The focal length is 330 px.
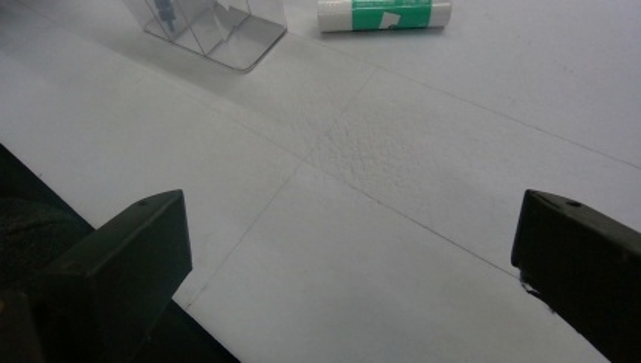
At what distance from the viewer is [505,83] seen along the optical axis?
0.220 meters

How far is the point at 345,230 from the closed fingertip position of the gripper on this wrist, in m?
0.077

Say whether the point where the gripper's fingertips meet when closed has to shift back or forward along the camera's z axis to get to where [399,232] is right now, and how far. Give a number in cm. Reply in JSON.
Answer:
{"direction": "forward", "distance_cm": 7.0}

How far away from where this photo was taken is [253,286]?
0.178m

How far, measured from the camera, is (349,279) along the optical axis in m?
0.174

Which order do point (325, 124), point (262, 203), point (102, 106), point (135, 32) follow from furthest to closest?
point (135, 32)
point (102, 106)
point (325, 124)
point (262, 203)

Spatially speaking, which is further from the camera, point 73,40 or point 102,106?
point 73,40

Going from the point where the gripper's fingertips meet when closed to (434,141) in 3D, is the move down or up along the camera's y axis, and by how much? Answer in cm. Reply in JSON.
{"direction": "up", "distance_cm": 3.1}

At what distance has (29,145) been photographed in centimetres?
24.6

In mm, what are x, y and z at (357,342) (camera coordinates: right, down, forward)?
(18, 79, 160)

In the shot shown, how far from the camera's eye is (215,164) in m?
0.218

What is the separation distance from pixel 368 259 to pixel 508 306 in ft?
0.233

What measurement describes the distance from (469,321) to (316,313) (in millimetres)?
75

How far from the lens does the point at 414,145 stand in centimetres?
20.6

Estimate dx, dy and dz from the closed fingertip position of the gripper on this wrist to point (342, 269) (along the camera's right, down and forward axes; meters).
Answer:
(0.003, 0.041, 0.064)

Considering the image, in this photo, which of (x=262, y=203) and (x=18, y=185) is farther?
(x=18, y=185)

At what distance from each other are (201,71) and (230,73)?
0.025 meters

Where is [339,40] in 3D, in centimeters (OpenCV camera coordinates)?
(1.5, -11.1, 25.8)

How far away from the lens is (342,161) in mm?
207

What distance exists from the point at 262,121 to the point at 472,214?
14.6 cm

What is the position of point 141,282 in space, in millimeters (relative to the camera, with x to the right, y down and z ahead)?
(-38, 21, 69)

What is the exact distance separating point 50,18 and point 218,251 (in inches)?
12.35

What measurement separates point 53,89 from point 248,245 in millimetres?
228

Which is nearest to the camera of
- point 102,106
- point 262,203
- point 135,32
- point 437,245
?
point 437,245

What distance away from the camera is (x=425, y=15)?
23.7cm

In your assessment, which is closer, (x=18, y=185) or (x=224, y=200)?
(x=224, y=200)

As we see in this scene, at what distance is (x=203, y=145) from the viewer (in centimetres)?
22.6
